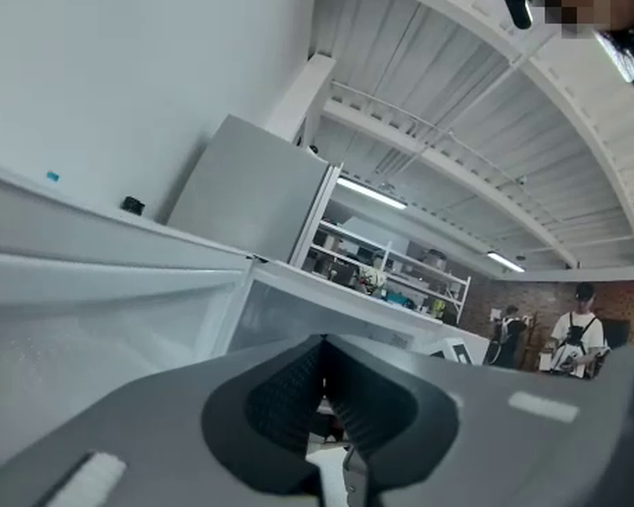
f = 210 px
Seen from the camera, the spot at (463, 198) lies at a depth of 2.59 meters.
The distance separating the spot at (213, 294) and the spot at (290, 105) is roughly 1.67 meters.
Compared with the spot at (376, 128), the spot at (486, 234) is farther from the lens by 1.15 meters.
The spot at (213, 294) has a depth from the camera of 0.22 meters.
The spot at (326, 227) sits 3.32 meters from the camera.
